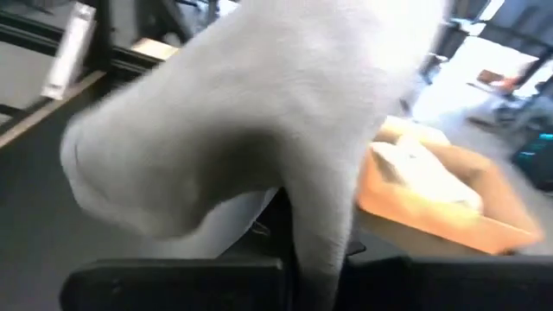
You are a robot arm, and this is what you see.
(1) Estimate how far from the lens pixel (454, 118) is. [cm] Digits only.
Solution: 333.8
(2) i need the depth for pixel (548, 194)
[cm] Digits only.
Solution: 254.3
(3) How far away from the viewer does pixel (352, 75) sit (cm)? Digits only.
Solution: 7.0
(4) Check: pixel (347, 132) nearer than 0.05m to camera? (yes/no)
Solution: No.
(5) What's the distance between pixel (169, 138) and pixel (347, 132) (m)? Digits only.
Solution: 0.046
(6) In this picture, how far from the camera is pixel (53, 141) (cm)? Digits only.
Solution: 35.0
